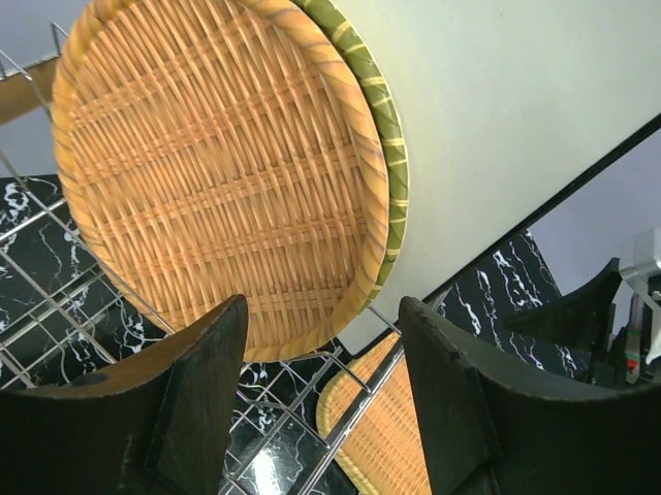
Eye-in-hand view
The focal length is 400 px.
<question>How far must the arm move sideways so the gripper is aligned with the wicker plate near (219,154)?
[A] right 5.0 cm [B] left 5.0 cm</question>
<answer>B</answer>
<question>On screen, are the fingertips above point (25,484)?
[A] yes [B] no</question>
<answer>A</answer>
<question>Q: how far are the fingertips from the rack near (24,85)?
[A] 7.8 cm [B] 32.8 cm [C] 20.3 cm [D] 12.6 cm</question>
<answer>C</answer>
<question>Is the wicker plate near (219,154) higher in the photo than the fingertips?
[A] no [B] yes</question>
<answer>B</answer>
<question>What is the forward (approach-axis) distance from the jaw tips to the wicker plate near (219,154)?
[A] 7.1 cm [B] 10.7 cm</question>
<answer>A</answer>
